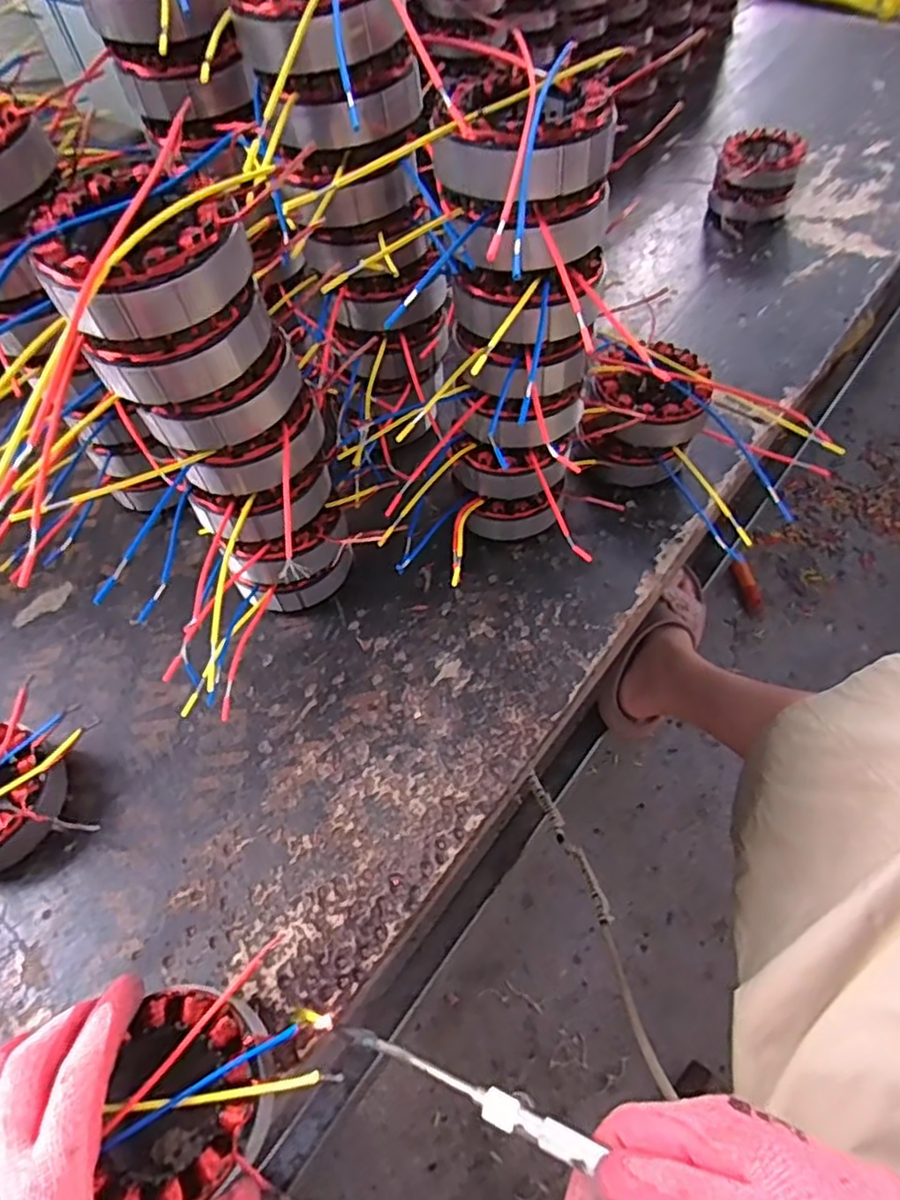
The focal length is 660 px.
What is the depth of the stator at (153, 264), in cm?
28.7
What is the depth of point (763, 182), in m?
0.697
